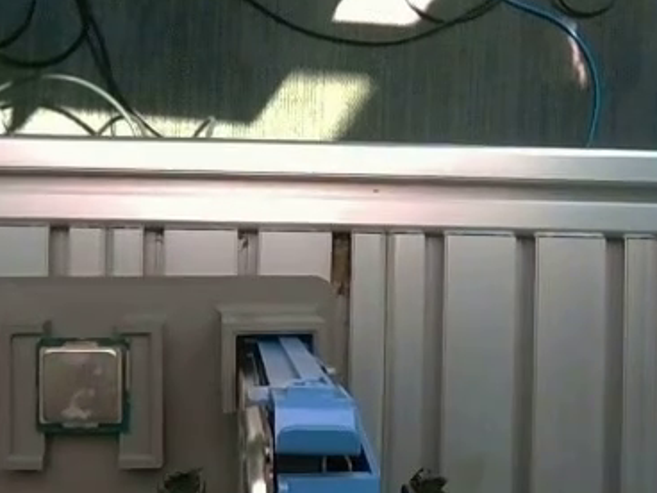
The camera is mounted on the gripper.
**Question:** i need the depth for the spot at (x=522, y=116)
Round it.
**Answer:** 116 cm.

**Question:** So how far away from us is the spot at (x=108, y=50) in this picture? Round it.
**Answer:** 108 cm.

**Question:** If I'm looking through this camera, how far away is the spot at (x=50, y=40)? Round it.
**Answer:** 106 cm.

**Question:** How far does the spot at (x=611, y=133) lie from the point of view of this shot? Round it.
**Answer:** 118 cm.

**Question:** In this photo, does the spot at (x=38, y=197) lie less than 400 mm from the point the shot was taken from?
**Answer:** Yep.

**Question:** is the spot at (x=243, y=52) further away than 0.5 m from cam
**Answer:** Yep.

